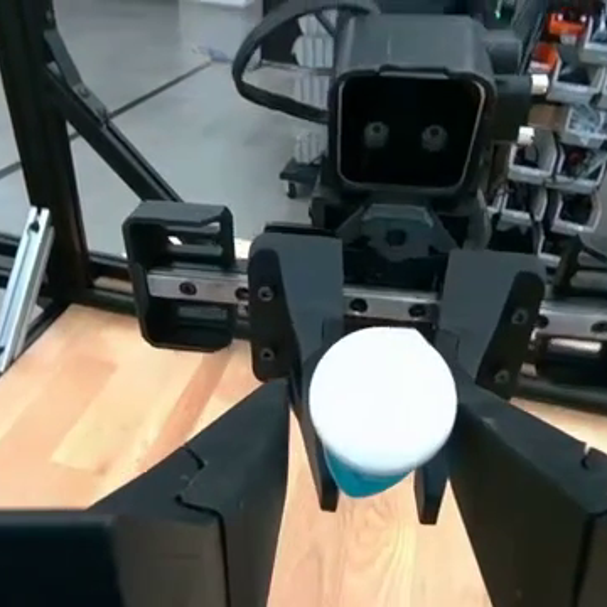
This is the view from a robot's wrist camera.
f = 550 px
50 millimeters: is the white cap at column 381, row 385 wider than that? no
